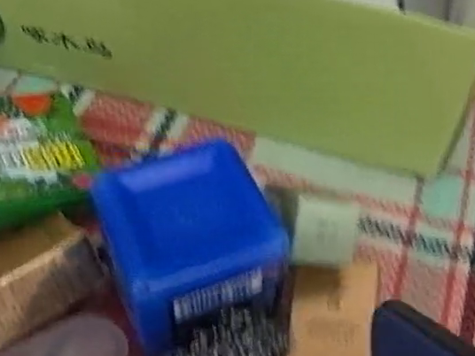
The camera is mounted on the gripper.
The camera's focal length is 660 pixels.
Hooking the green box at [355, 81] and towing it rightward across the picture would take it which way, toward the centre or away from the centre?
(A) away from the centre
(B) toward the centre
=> (A)
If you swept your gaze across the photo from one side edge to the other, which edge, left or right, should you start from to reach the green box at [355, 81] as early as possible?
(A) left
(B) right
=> (B)
